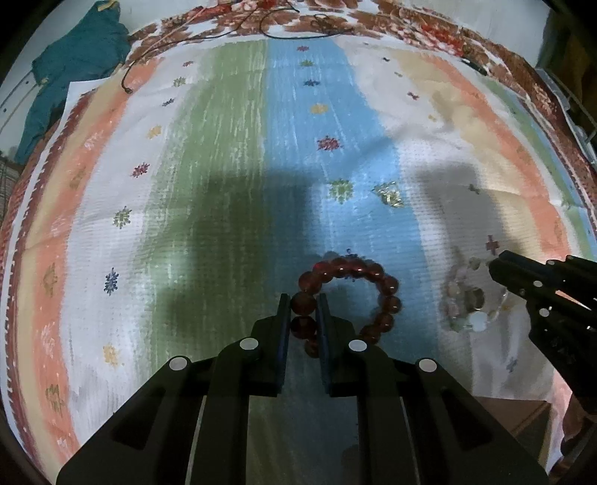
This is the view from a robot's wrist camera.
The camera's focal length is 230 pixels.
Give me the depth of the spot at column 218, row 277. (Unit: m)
The depth is 0.145 m.
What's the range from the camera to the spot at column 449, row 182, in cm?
It's roughly 17.7 cm from the lens.
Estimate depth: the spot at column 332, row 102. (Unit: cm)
I'd say 21.8 cm.
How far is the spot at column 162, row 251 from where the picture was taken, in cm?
It's 14.8 cm away.
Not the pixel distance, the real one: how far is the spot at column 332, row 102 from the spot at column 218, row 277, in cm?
Best guess: 21.4 cm.
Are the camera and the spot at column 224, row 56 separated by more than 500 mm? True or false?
false
